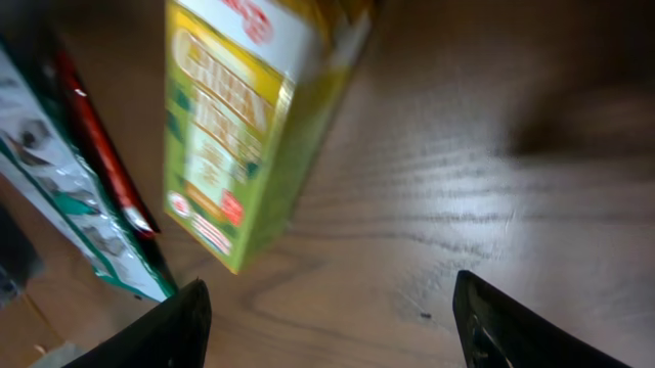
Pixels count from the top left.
the depth at the package seen at (262, 52)? Answer in inches. Round it. Say it as you would aloud.
Four inches.

To center the gripper on the package seen at (262, 52), go left or right?
Left.

Which way, up or down in the wrist camera picture, should the jaws move so they point straight at the package seen at (262, 52)?
Up.

